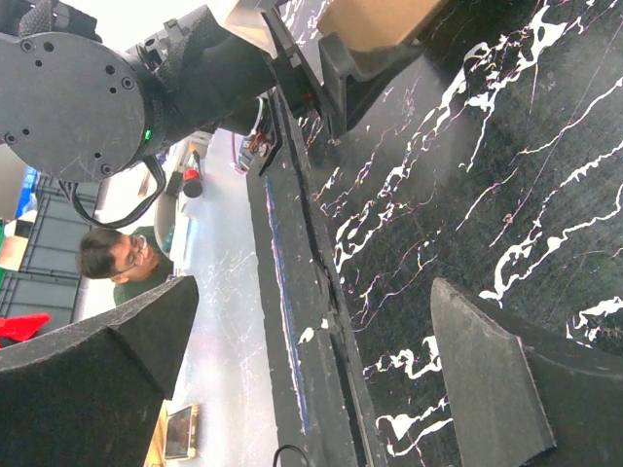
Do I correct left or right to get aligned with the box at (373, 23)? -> right
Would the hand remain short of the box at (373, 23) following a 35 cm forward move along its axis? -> No.
